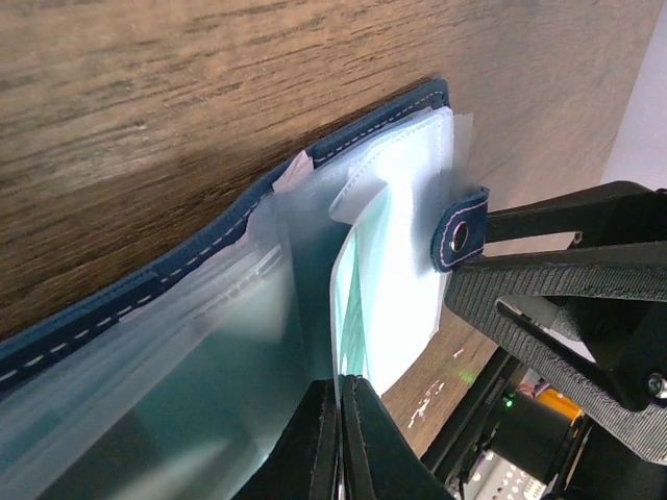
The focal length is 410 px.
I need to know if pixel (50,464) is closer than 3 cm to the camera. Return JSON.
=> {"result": false}
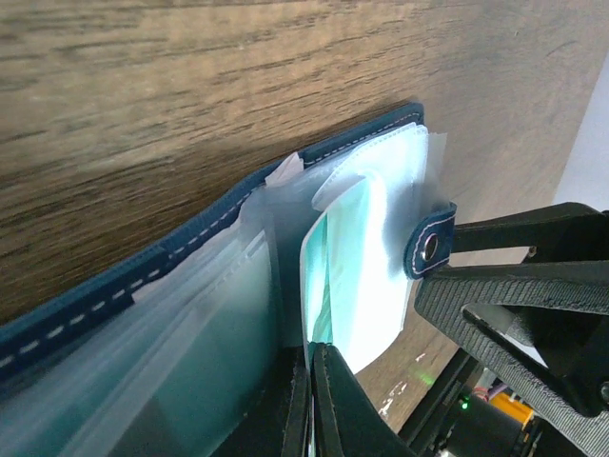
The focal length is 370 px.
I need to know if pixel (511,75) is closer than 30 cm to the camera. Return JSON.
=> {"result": true}
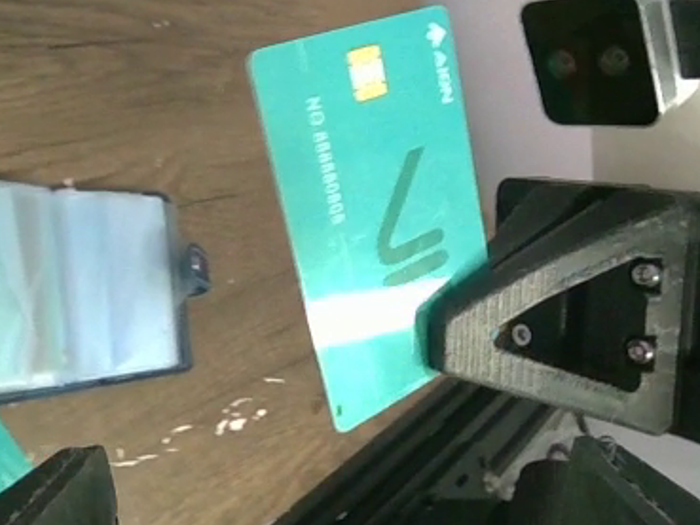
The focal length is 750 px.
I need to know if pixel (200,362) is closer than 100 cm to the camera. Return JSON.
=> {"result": true}
